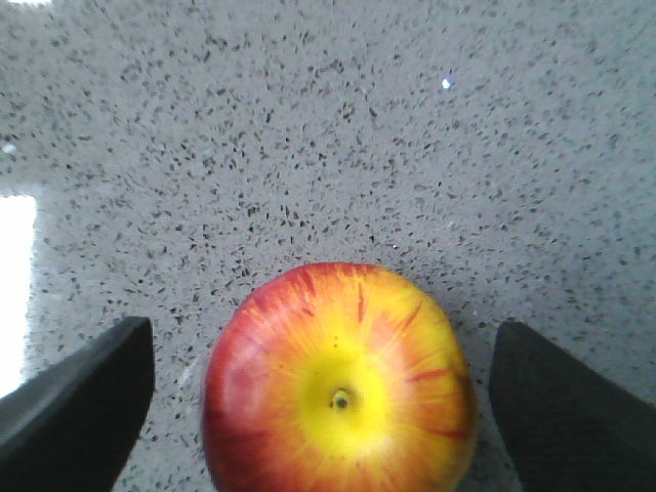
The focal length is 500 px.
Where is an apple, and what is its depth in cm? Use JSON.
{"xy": [338, 392], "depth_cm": 11.6}
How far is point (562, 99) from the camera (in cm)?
20.6
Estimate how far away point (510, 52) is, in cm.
20.9
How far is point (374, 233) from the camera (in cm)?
18.8
